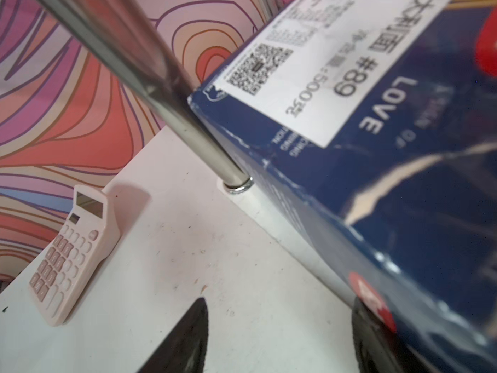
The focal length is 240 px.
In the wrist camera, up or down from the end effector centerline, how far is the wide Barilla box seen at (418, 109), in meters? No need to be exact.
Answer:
Up: 0.07 m
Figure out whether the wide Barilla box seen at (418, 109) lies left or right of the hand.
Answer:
Right
